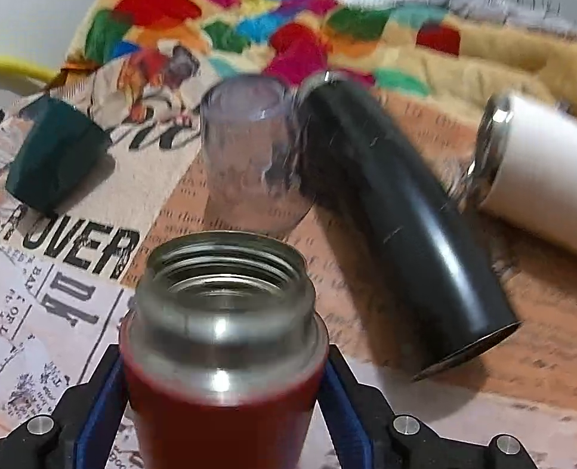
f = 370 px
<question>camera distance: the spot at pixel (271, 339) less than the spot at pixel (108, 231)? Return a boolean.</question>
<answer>True</answer>
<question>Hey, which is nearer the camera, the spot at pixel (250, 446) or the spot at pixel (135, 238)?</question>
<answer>spot at pixel (250, 446)</answer>
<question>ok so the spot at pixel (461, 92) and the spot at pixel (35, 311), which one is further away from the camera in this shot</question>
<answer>spot at pixel (461, 92)</answer>
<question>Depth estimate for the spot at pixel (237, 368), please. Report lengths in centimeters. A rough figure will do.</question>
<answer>8</answer>
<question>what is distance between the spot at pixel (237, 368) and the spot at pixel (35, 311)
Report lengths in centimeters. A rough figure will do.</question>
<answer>22</answer>
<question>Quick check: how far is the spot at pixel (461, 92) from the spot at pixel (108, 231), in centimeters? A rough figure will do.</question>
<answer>51</answer>
